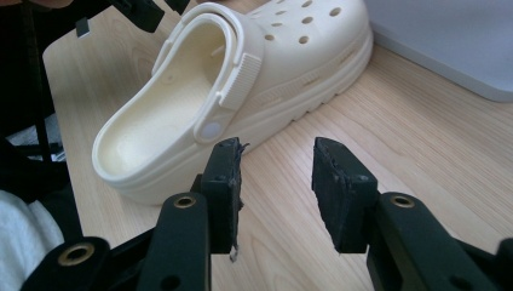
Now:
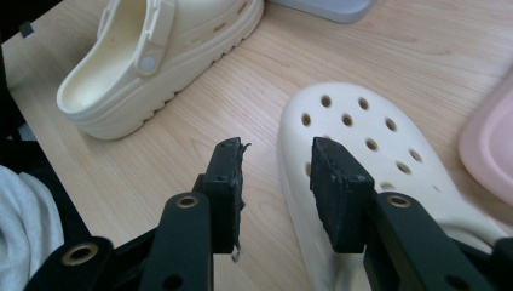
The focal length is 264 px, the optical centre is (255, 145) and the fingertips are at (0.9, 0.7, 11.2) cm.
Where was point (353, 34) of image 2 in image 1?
[508, 122]
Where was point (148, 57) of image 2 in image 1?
[212, 123]
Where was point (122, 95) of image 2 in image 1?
[171, 164]
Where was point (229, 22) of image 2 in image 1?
[325, 75]
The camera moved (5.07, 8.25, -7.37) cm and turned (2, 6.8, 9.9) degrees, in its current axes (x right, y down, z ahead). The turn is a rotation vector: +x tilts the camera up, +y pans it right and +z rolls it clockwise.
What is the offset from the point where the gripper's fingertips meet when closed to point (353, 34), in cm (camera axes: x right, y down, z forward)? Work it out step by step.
Match in image 1: (508, 122)
Lens distortion: small
Without the rotation = (508, 122) rotated by (-2, -6.8, -9.9) degrees = (447, 97)
Disparity in x = 447 - 353 = 94 px
Pixels from centre = 447 - 255 = 192 px
Depth = (focal length * move right - pixels from centre * move ahead) / disparity = (264 * 5.07 - 192 * (-7.37)) / 94 = (1338.48 - (-1415.04)) / 94 = 2753.52 / 94 = 29.3 cm
Right of the camera = (x - centre x) * depth / focal length = (353 - 255) * 29.3 / 264 = 10.9 cm
Down from the camera = (y - centre y) * depth / focal length = (34 - 145) * 29.3 / 264 = -12.3 cm
Offset = (right, down, depth) - fingertips = (10.9, -12.3, 29.3) - (0.9, 0.7, 11.2) = (10.0, -13.0, 18.1) cm
Is that point where the fingertips would close? no
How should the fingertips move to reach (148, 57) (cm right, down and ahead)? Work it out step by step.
Match in image 1: (212, 123)
Lens distortion: small
Without the rotation = (212, 123) rotated by (-2, -6.8, -9.9) degrees = (177, 142)
Disparity in y = 142 - 57 = 85 px
Pixels from centre = 142 - 145 = -3 px
Depth = (focal length * move down - pixels from centre * move ahead) / disparity = (264 * 8.25 - (-3) * (-7.37)) / 85 = (2178 - 22.11) / 85 = 2155.89 / 85 = 25.4 cm
Right of the camera = (x - centre x) * depth / focal length = (148 - 255) * 25.4 / 264 = -10.3 cm
Down from the camera = (y - centre y) * depth / focal length = (57 - 145) * 25.4 / 264 = -8.5 cm
Offset = (right, down, depth) - fingertips = (-10.3, -8.5, 25.4) - (0.9, 0.7, 11.2) = (-11.2, -9.2, 14.2) cm
Is that point where the fingertips would close? no
